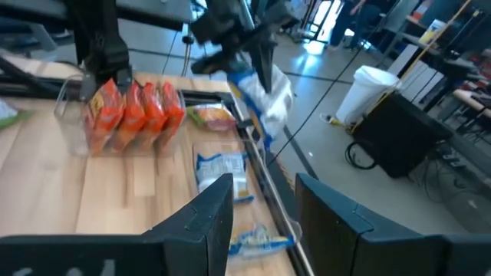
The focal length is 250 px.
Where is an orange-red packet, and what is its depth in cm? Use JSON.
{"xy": [156, 114], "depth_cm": 55.7}
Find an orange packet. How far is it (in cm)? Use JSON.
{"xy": [103, 111], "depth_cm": 53.7}
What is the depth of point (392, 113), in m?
2.106
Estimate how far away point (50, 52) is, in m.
1.562
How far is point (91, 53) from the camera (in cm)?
60.7
